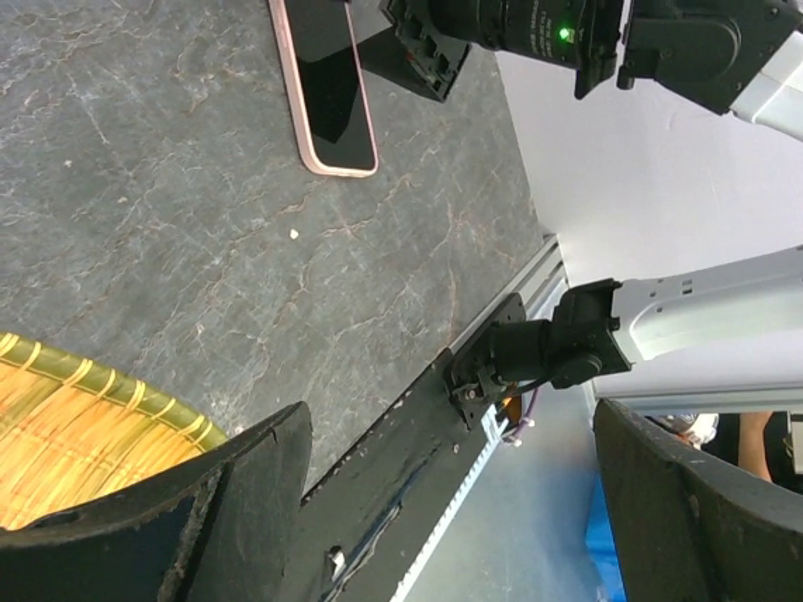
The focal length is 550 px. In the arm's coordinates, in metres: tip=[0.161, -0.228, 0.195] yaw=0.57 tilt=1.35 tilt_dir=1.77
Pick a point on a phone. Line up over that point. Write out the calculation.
Phone: pixel (314, 28)
Where the gripper would land: (125, 436)
Gap right in the image: about 0.092 m
Gap up in the image: about 0.295 m
Image right, in the arm's axes = (cos(yaw), sin(yaw)) = (cos(0.57), sin(0.57)) = (0.842, 0.540)
Image up, in the arm's axes = (-sin(yaw), cos(yaw)) = (-0.540, 0.842)
Move = gap right * image right + gap up * image up = 0.092 * (0.842, 0.540) + 0.295 * (-0.540, 0.842) = (-0.082, 0.298) m
Target = tip + move = (0.161, -0.228) + (-0.082, 0.298) = (0.079, 0.070) m
Distance to move = sqrt((-0.082)^2 + 0.298^2) = 0.309 m
Lined up already (within 0.02 m)? 0.309 >= 0.02, so no
